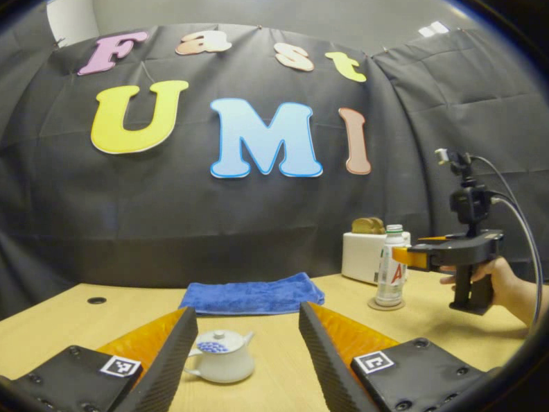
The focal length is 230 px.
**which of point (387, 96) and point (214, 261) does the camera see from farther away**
point (387, 96)

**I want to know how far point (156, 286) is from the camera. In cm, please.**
Depth: 58.0 centimetres.

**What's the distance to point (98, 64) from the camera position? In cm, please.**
Maybe 54.2 centimetres.

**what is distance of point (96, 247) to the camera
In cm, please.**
Its depth is about 51.4 centimetres.

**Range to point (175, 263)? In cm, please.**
59.7 centimetres, roughly.

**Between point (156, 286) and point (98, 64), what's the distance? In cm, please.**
Looks like 108.9 centimetres.

